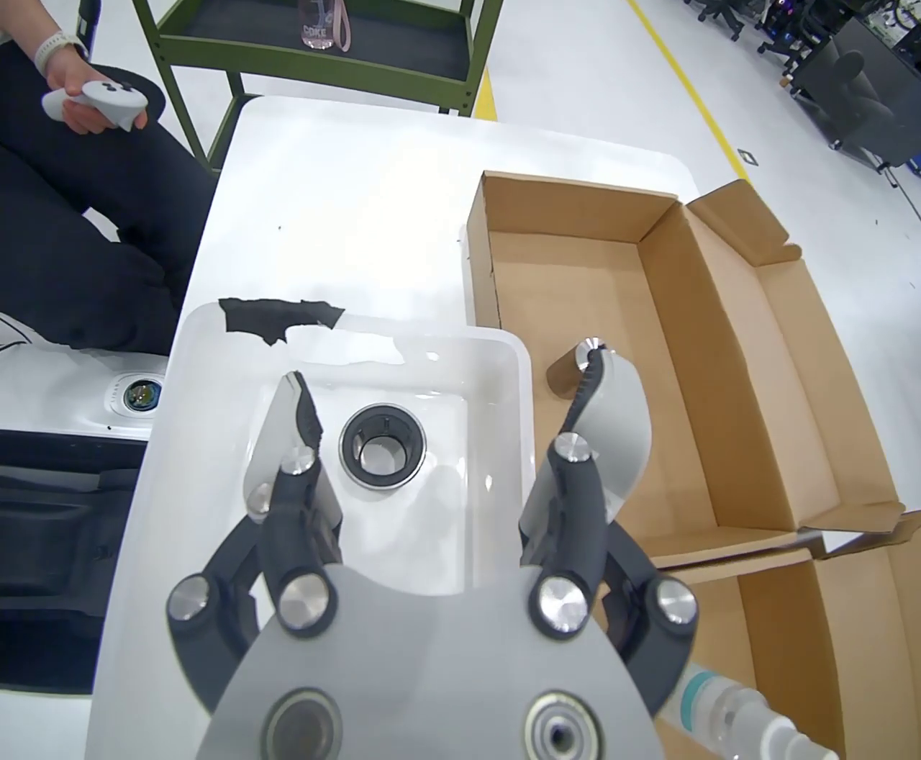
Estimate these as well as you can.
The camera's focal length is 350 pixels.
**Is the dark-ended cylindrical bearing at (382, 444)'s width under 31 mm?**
no

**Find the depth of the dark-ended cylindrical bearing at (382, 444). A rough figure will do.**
269 mm

